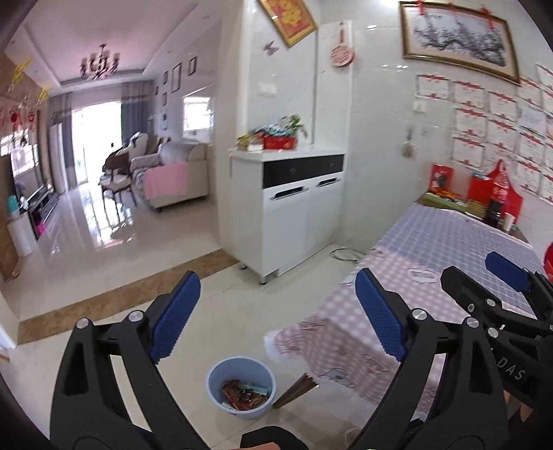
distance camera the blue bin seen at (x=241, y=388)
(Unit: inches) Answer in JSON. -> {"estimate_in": 26.5}
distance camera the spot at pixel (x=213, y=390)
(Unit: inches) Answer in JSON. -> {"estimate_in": 21.5}
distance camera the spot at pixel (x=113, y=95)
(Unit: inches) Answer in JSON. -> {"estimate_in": 139.4}
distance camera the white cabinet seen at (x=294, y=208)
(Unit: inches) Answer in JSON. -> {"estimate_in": 53.7}
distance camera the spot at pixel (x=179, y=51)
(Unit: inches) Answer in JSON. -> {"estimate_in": 105.3}
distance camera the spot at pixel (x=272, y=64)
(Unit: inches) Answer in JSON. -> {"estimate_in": 49.2}
